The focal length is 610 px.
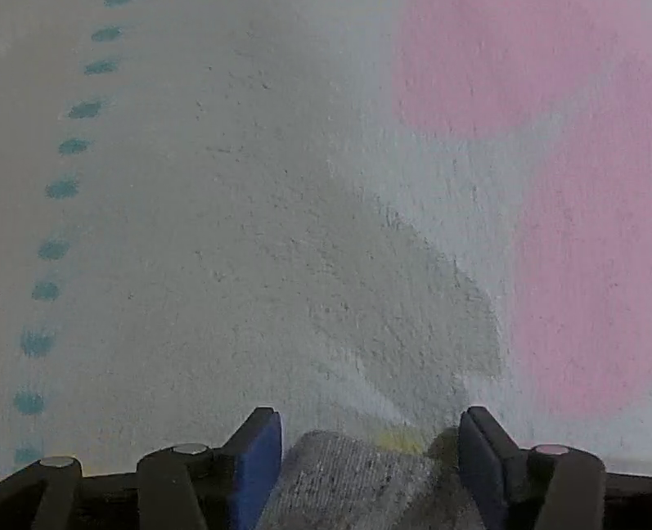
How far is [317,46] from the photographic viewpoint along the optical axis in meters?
0.190

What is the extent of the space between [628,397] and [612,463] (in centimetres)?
1.8

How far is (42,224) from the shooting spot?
178 mm

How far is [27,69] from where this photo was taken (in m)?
0.202

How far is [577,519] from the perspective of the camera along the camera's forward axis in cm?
7.3

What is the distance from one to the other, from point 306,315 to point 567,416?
7.2cm

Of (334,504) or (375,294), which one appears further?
(375,294)

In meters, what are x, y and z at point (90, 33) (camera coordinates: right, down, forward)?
(-0.088, -0.085, 0.204)

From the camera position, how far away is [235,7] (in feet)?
0.655

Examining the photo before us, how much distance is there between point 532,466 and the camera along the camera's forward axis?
0.316 feet

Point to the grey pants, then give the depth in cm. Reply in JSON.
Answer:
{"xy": [350, 516], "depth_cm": 13.2}

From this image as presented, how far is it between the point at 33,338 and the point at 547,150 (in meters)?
0.160

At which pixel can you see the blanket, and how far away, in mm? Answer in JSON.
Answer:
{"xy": [203, 115], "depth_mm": 185}

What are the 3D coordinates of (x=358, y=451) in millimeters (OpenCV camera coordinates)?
(7, 44, 140)

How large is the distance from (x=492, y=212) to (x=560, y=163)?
27 mm

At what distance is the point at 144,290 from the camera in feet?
0.545

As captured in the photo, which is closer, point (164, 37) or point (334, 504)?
point (334, 504)

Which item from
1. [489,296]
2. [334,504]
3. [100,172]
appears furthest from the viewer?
[100,172]

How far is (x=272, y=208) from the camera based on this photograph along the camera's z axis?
6.74 inches
